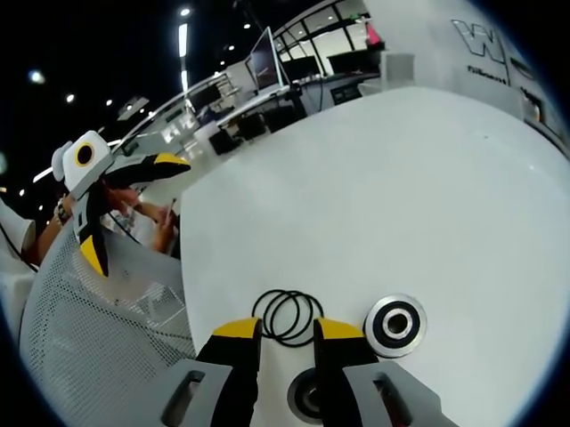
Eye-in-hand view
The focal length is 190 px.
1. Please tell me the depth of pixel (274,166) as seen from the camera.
Close to 34 centimeters.
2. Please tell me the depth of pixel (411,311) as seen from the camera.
Close to 9 centimeters.
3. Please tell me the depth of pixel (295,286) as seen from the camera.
Close to 16 centimeters.
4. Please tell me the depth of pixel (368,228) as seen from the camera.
Close to 17 centimeters.
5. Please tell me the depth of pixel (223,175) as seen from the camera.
Close to 41 centimeters.
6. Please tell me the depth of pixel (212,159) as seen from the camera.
Close to 328 centimeters.
